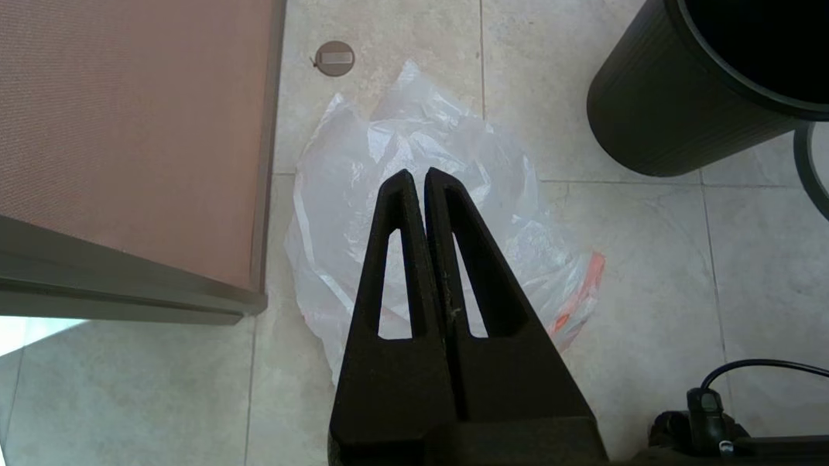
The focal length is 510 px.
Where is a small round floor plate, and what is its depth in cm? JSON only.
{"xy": [335, 56], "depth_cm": 76.3}
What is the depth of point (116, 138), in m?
0.307
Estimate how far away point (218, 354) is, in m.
0.631
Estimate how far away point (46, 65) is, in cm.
24.2
